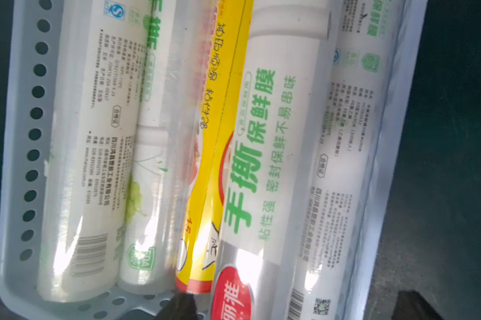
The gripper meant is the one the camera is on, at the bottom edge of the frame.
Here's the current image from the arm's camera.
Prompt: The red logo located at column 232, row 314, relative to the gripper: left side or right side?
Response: Left.

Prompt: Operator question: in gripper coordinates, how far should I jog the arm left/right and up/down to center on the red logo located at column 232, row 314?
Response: 3.3 centimeters to the left and 6.1 centimeters down.

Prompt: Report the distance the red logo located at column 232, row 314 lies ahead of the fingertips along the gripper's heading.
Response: 4.4 centimeters.

